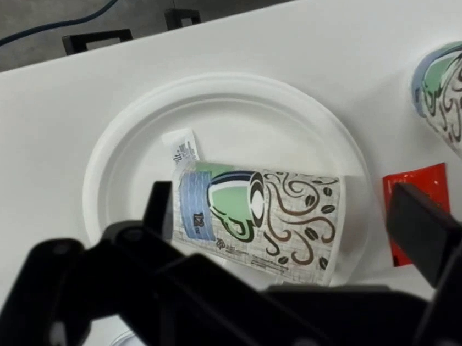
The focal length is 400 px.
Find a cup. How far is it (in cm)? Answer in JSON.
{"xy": [258, 216], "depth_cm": 25.3}
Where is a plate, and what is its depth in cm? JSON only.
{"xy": [260, 125], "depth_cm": 30.6}
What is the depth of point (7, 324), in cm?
8.2
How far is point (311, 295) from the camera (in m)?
0.094
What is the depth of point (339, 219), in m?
0.242
